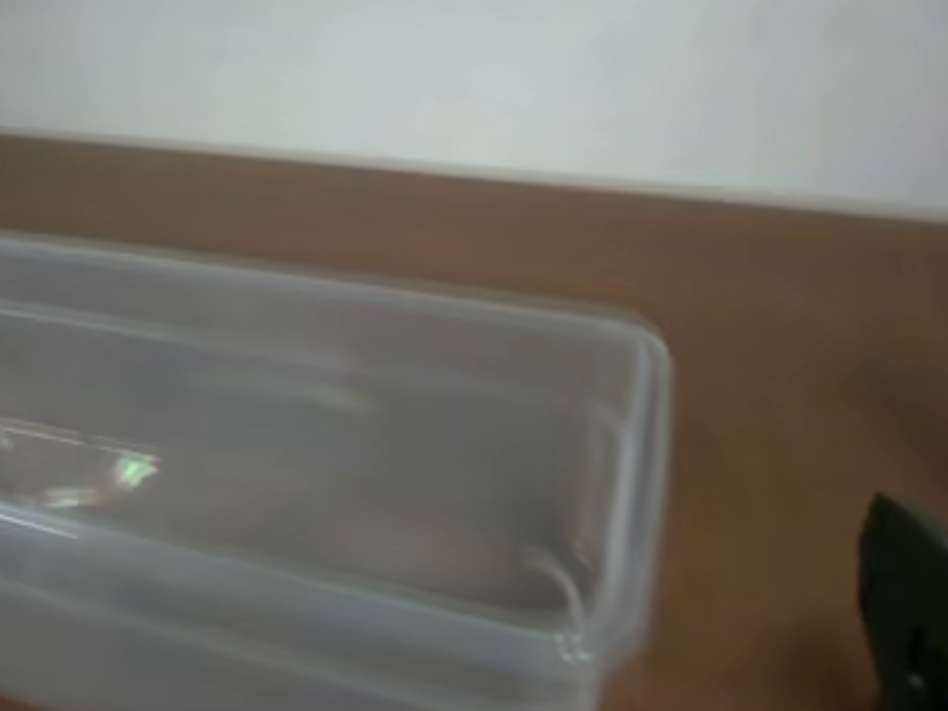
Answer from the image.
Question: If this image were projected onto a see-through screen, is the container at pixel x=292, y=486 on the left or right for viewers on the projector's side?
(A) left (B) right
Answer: A

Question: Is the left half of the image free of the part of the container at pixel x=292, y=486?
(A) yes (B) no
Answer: B

